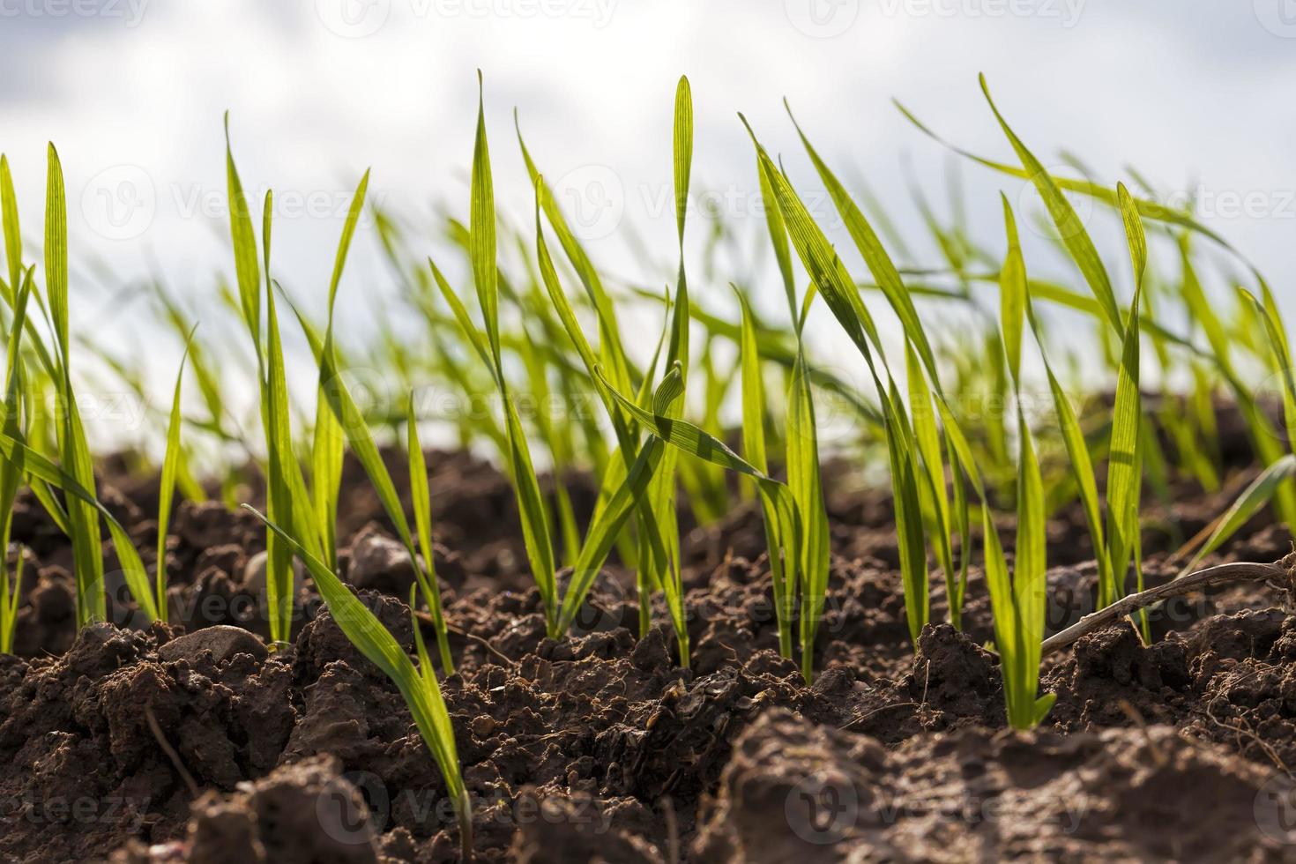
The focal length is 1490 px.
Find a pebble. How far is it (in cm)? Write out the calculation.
Position in the image: (214, 644)
Edge pixels: (159, 649), (262, 643)
Apparent span = sqrt((262 - 159)**2 + (649 - 643)**2) = 103 px
Physical span ~ 2.1 cm
Depth = focal length * physical span / apparent span = 1490 * 2.1 / 103 = 30.4 cm
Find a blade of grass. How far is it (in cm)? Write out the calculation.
Position in the image: (168, 483)
Edge pixels: (159, 615), (189, 333)
Apparent span = sqrt((189 - 159)**2 + (615 - 333)**2) = 284 px
Physical span ~ 6.4 cm
Depth = focal length * physical span / apparent span = 1490 * 6.4 / 284 = 33.6 cm
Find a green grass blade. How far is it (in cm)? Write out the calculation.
Position in the image: (69, 405)
Edge pixels: (49, 148), (93, 618)
Apparent span = sqrt((93 - 49)**2 + (618 - 148)**2) = 472 px
Physical span ~ 10.2 cm
Depth = focal length * physical span / apparent span = 1490 * 10.2 / 472 = 32.2 cm
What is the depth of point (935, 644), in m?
0.289
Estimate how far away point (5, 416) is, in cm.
30.9
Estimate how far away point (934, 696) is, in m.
0.286
